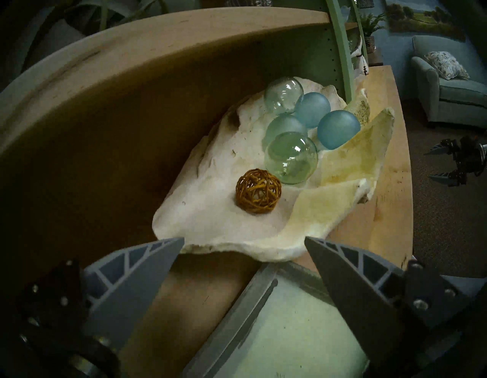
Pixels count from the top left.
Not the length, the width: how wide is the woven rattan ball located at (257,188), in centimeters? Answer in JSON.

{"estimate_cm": 7.2}

